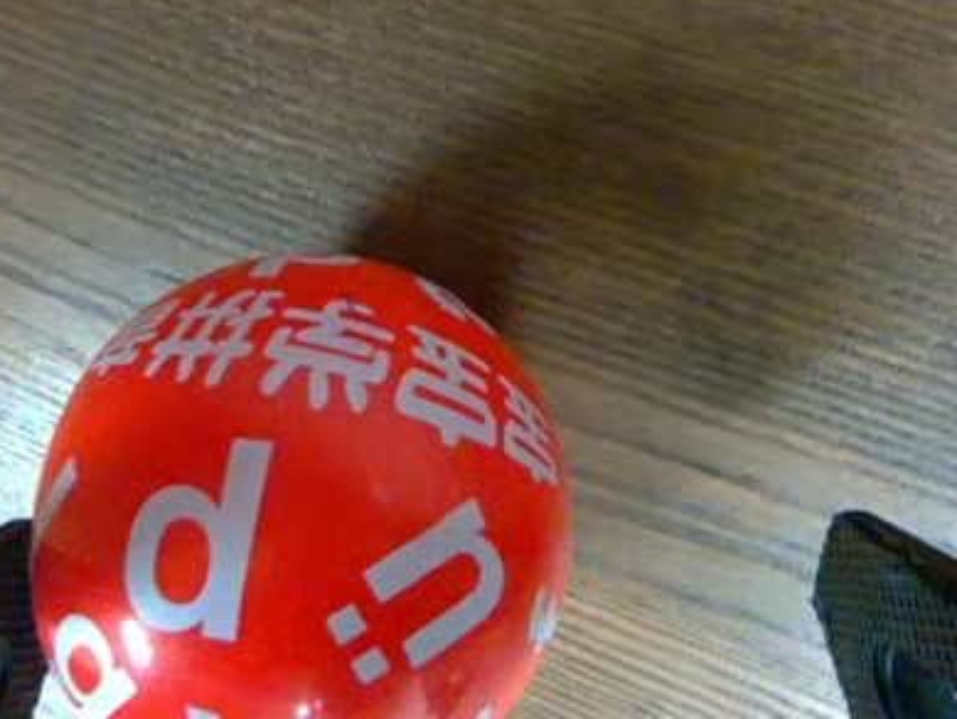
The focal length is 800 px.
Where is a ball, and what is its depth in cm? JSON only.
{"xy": [301, 555], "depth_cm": 7.2}
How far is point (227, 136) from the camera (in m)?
0.13
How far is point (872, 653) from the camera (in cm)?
8.5
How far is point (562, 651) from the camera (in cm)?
13.4
